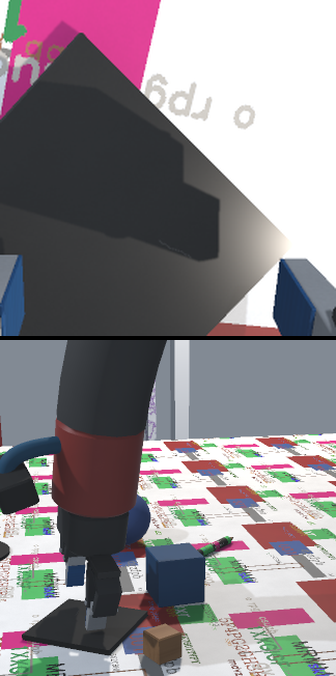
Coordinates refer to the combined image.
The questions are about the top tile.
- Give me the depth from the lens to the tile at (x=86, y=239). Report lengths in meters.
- 0.139 m
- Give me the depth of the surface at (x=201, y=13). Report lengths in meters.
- 0.139 m
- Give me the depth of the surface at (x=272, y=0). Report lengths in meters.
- 0.144 m
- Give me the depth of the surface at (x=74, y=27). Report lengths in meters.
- 0.130 m
